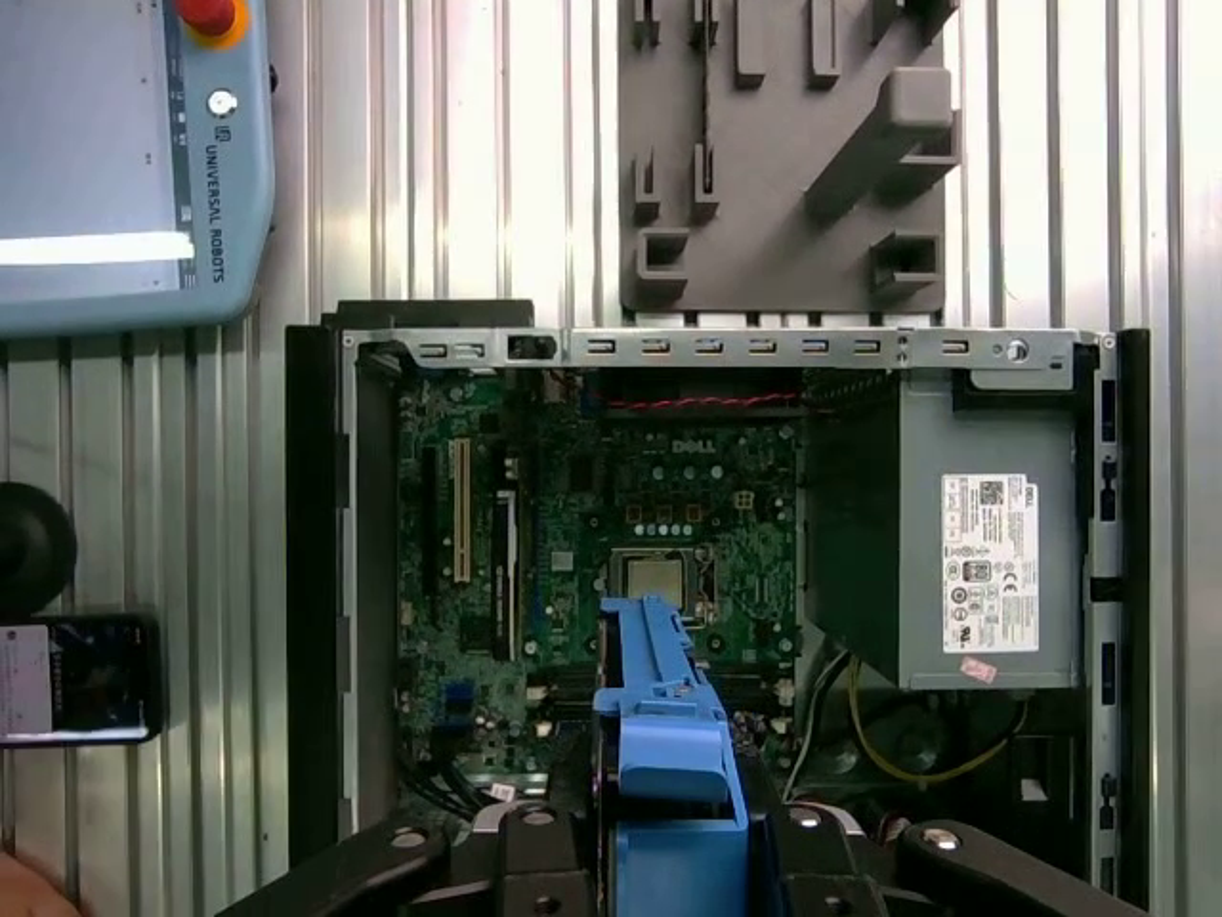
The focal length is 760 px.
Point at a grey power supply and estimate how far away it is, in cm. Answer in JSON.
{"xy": [976, 554], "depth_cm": 32.6}
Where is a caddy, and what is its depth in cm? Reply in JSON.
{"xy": [671, 719], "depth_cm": 12.7}
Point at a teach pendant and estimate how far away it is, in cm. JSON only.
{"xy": [115, 153], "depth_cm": 44.1}
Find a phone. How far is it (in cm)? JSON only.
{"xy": [77, 679], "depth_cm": 46.0}
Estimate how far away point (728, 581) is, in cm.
46.6
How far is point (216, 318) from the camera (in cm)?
44.0
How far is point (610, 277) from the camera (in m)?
0.479
